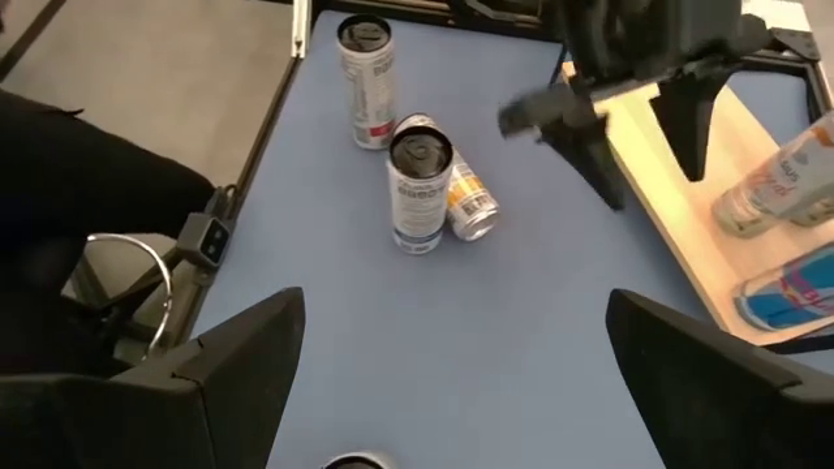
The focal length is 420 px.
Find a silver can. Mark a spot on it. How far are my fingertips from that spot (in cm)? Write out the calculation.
Where the fingertips would meet: pixel (464, 308), depth ≈ 10.9 cm
Silver can: pixel (421, 145), depth ≈ 35.5 cm
Ahead = object depth - fingertip depth = 35.5 - 10.9 = 24.6 cm
Right of the fingertips ≈ -1.2 cm
Down from the fingertips ≈ -9.5 cm
Total distance = √(ahead² + right² + down²) = √(24.6² + (-1.2)² + (-9.5)²) = 26.4 cm
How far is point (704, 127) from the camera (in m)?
0.30
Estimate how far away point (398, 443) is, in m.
0.39
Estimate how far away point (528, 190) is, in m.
0.52
